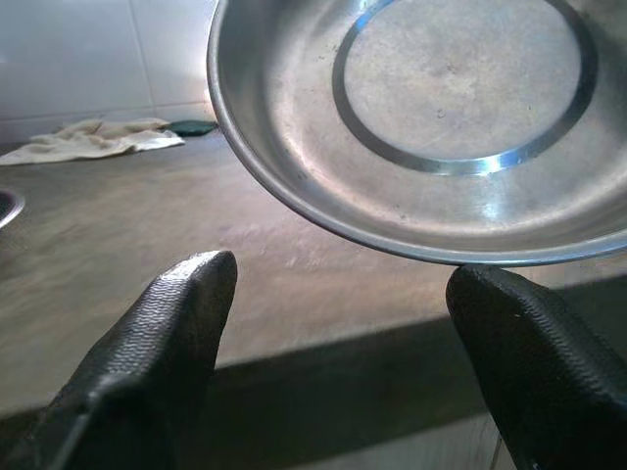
Is the spot at pixel (544, 211) at a shallower depth than the spot at pixel (364, 297)? (yes/no)
Yes.
Is the spot at pixel (272, 51) at a shallower depth than the spot at pixel (544, 289)? (yes/no)
No.
Is the spot at pixel (488, 329) at a shallower depth than the spot at pixel (466, 91)? (yes/no)
Yes.
What's the z-distance of the spot at pixel (458, 127) from the camera?
142 millimetres.
If you stretched a string from the spot at pixel (364, 297) straight to the spot at pixel (458, 127), how long would it be?
87 millimetres.
Next, the distance between the spot at pixel (488, 329) and the spot at pixel (272, 51).
132 millimetres.
Calculate the distance from the spot at pixel (544, 289) to the spot at pixel (466, 91).
93 millimetres.
